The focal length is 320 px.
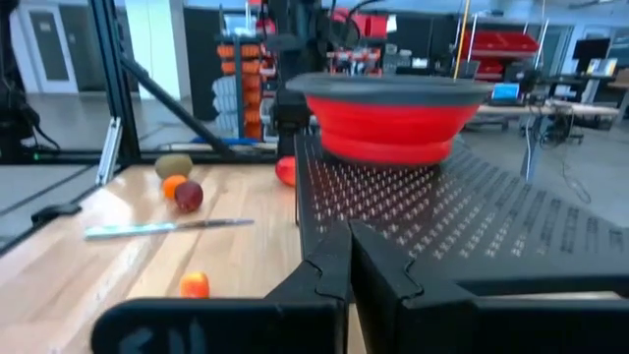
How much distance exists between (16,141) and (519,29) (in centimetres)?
613.1

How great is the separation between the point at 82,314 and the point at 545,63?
20.879 feet

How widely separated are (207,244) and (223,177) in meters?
0.255

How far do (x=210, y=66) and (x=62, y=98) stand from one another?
2.860 metres

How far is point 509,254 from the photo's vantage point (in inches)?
7.18

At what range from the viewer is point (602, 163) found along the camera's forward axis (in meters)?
3.701

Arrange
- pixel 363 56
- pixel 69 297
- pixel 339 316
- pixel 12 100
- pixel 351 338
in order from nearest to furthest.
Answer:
1. pixel 339 316
2. pixel 351 338
3. pixel 69 297
4. pixel 12 100
5. pixel 363 56

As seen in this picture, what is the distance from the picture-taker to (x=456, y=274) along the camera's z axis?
0.542ft

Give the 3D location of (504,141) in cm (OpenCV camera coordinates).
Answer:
(268.8, -54.4, 448.0)

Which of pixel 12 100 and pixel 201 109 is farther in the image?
pixel 201 109

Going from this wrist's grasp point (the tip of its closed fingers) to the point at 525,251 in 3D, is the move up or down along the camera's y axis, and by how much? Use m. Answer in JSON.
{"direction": "down", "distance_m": 0.024}

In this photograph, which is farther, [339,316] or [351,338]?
[351,338]

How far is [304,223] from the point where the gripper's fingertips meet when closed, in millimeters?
105

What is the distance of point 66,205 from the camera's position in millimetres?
519

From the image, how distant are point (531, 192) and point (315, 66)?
15.21 inches

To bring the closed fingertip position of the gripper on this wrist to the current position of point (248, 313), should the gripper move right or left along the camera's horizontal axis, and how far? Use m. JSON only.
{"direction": "left", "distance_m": 0.018}

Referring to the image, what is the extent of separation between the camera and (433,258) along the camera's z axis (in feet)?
0.587

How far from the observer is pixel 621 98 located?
4640 millimetres

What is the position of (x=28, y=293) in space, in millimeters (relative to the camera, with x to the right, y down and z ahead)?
(-308, 122, 335)

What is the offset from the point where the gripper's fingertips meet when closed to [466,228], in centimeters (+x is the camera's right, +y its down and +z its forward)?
(9.0, 1.5, 10.2)

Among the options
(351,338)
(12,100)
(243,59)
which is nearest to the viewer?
(351,338)

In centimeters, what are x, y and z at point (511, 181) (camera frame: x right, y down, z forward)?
(18.2, 0.2, 29.2)

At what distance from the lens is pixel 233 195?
1.914 ft

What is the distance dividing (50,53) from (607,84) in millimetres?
8288

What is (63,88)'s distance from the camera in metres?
5.011

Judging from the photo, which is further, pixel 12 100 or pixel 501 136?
pixel 501 136

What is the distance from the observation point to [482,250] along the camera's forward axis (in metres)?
0.187
